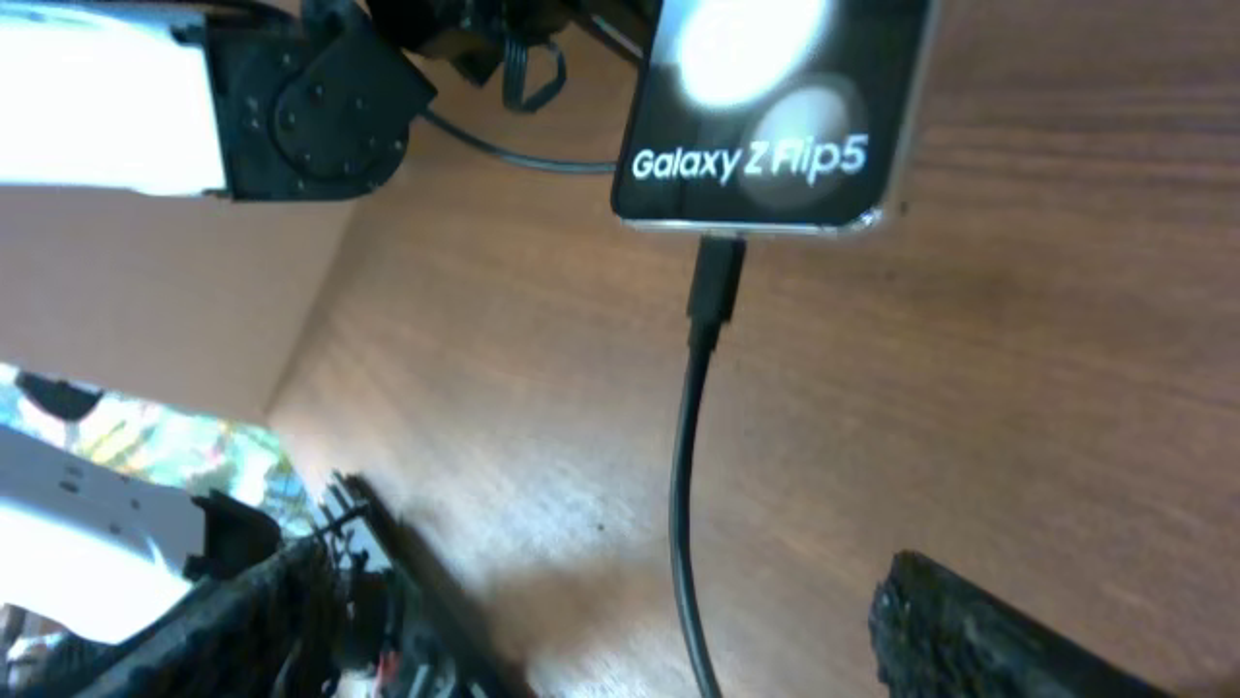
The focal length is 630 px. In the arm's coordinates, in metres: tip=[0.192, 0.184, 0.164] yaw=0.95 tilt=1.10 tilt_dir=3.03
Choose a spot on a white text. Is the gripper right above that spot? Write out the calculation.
White text: pixel (768, 159)
Spot straight below the gripper: (982, 624)
Offset right in the image: about 0.025 m (measured in the arm's xy plane; from this camera angle, the point appears left of the landing spot)
Offset up in the image: about 0.079 m
Image right, in the arm's axes = (cos(yaw), sin(yaw)) = (cos(0.95), sin(0.95)) = (0.582, 0.813)
Image up, in the arm's axes = (-sin(yaw), cos(yaw)) = (-0.813, 0.582)
Move = offset right * image right + offset up * image up = 0.025 * (0.582, 0.813) + 0.079 * (-0.813, 0.582) = (-0.050, 0.066) m
Goal = tip + move = (0.192, 0.184) + (-0.050, 0.066) = (0.142, 0.250) m
Length of the move = sqrt((-0.050)^2 + 0.066^2) = 0.083 m
Lined up (within 0.02 m)? 0.083 >= 0.02, so no
